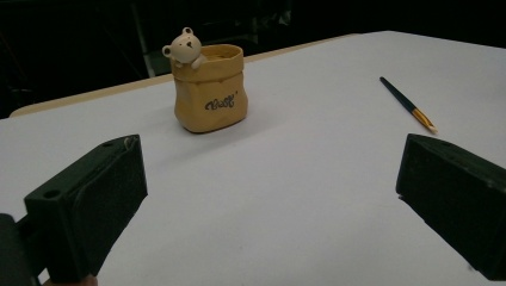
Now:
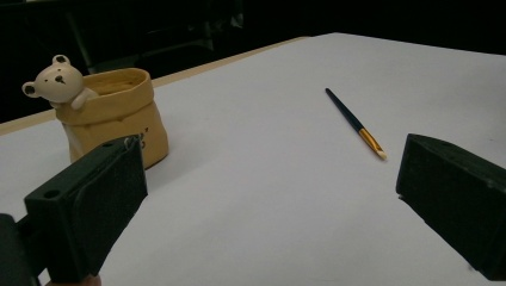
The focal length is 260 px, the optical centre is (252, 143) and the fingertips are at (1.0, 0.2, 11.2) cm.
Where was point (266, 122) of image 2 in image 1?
[326, 100]
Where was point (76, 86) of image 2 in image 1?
[197, 51]
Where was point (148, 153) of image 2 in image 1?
[234, 112]
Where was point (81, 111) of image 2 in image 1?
[197, 71]
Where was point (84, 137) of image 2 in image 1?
[193, 92]
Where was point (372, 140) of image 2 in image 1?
[424, 117]
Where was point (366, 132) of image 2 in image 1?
[419, 111]
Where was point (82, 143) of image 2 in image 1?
[191, 97]
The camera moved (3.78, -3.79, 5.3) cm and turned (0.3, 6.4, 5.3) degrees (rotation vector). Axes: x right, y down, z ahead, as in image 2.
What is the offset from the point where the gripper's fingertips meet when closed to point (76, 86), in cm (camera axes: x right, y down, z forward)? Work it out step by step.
Match in image 1: (197, 51)
Lens distortion: small
Without the rotation = (197, 51) rotated by (-0.3, -6.4, -5.3) degrees = (157, 57)
Parallax in x = 157 - 76 = 81 px
Pixels from centre = 157 - 252 = -95 px
Depth = (focal length · move right - pixels from centre · move ahead) / parallax = (260 · 3.78 - (-95) · 5.3) / 81 = (982.8 - (-503.5)) / 81 = 1486.3 / 81 = 18.3 cm
Right of the camera ≈ -12.5 cm
Down from the camera ≈ -4.1 cm
Offset = (right, down, depth) - fingertips = (-12.5, -4.1, 18.3) - (1.0, 0.2, 11.2) = (-13.5, -4.3, 7.1) cm
Would the fingertips close on that exact spot? no
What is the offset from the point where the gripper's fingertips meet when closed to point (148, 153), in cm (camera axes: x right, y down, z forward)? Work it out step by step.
Match in image 1: (234, 112)
Lens distortion: small
Without the rotation = (234, 112) rotated by (-0.3, -6.4, -5.3) degrees = (202, 116)
Parallax in x = 202 - 148 = 54 px
Pixels from centre = 202 - 252 = -50 px
Depth = (focal length · move right - pixels from centre · move ahead) / parallax = (260 · 3.78 - (-50) · 5.3) / 54 = (982.8 - (-265)) / 54 = 1247.8 / 54 = 23.1 cm
Right of the camera = (x - centre x) · depth / focal length = (148 - 252) · 23.1 / 260 = -9.2 cm
Down from the camera = (y - centre y) · depth / focal length = (153 - 143) · 23.1 / 260 = 0.9 cm
Offset = (right, down, depth) - fingertips = (-9.2, 0.9, 23.1) - (1.0, 0.2, 11.2) = (-10.2, 0.7, 11.9) cm
Would the fingertips close on that exact spot? no
